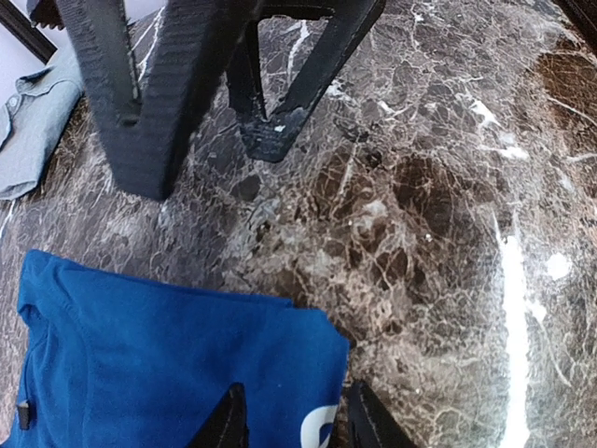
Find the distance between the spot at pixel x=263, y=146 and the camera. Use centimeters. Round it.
11 centimeters
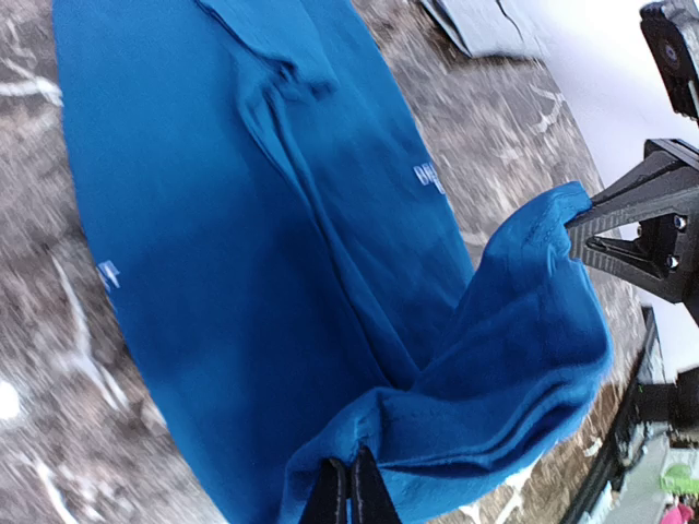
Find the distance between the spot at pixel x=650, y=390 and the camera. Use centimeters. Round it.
38 centimeters
